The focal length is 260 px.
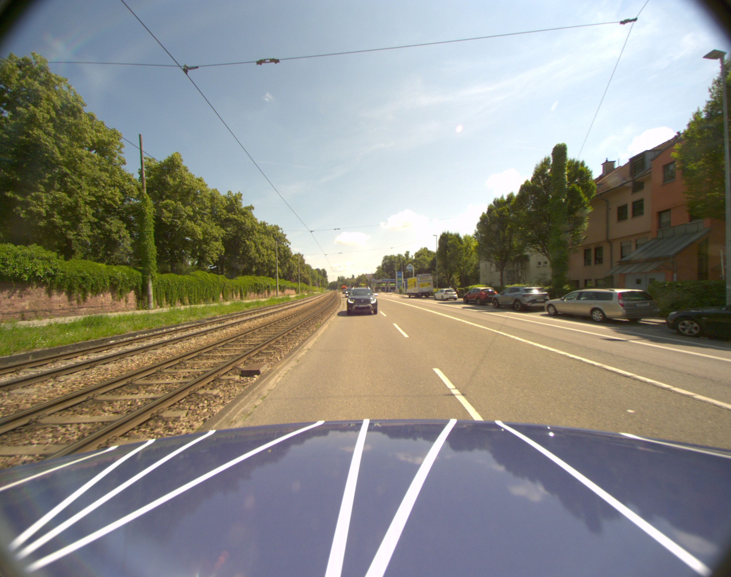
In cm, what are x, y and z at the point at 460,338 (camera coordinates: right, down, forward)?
(291, 146, 797)

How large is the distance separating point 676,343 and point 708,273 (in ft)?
35.2

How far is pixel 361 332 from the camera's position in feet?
31.4

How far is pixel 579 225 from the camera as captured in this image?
1880cm

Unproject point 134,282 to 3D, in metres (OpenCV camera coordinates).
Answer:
(-15.80, -0.59, 17.44)

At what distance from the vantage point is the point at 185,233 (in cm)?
2463

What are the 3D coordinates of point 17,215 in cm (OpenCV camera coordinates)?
(-1895, -412, 1391)

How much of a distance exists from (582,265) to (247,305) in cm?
2906

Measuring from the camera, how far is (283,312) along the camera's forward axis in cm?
1871

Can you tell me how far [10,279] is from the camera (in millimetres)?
11427

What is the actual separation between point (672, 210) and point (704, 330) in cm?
1239

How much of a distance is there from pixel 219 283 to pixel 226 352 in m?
23.2

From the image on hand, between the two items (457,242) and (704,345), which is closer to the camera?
(704,345)

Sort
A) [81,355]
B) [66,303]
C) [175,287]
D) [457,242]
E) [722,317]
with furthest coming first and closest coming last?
[457,242], [175,287], [66,303], [722,317], [81,355]

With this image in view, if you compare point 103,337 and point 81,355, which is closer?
point 81,355

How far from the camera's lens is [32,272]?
39.4 feet

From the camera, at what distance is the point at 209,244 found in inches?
1057

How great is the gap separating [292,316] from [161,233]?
18679mm

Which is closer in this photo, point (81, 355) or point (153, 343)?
point (81, 355)

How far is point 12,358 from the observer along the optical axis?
612 cm

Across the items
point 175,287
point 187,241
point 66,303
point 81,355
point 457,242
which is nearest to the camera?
point 81,355

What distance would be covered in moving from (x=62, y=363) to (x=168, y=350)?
203cm

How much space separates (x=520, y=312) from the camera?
54.9 ft
